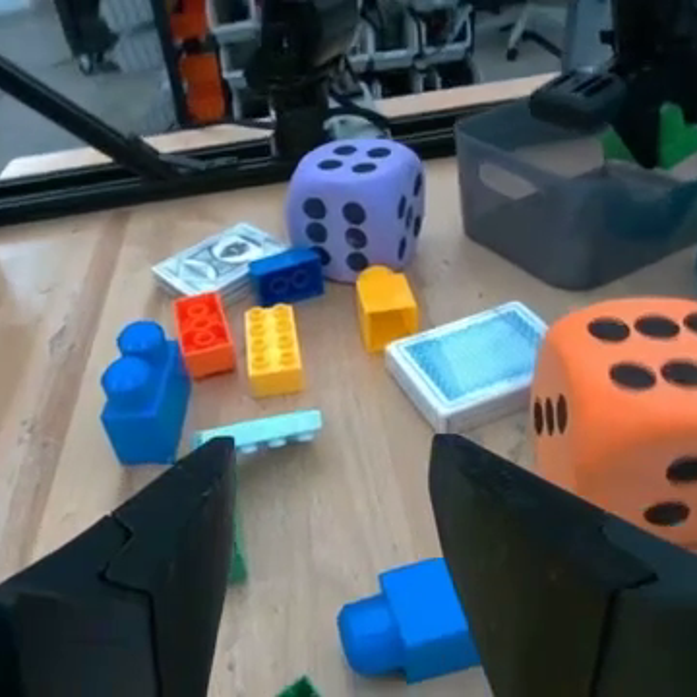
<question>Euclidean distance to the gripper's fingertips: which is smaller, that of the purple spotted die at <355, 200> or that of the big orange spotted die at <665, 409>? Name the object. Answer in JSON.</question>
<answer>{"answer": "big orange spotted die"}</answer>
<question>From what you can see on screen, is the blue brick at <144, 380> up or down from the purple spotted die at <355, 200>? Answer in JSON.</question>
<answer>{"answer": "down"}</answer>
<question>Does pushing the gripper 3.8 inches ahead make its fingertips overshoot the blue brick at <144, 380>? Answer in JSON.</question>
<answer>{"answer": false}</answer>
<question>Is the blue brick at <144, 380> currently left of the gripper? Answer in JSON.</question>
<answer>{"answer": true}</answer>
